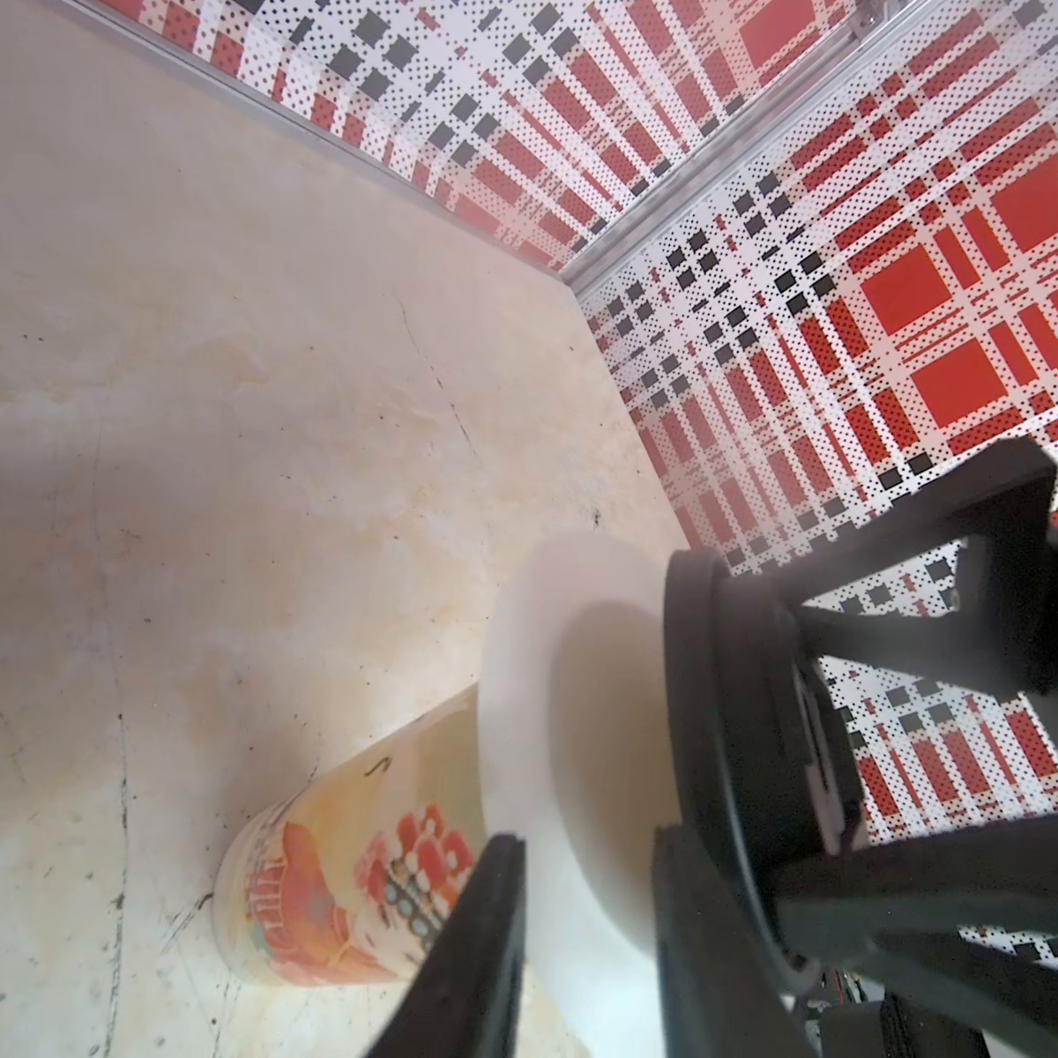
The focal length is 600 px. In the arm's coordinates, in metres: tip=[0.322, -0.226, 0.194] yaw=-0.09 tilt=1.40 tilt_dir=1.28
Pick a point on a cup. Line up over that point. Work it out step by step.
Cup: pixel (363, 871)
Spot straight below the gripper: (113, 1027)
Offset right in the image ≈ 0.012 m
Offset up in the image ≈ 0.021 m
Image right, in the arm's axes = (cos(yaw), sin(yaw)) = (cos(-0.09), sin(-0.09)) = (0.996, -0.090)
Image up, in the arm's axes = (-sin(yaw), cos(yaw)) = (0.090, 0.996)
Move = offset right × image right + offset up × image up = 0.012 × (0.996, -0.090) + 0.021 × (0.090, 0.996) = (0.014, 0.020) m
Goal = tip + move = (0.322, -0.226) + (0.014, 0.020) = (0.336, -0.206) m
Distance to move = √(0.014² + 0.020²) = 0.024 m
Lined up before the move (within 0.02 m)? 0.024 ≥ 0.02, so no
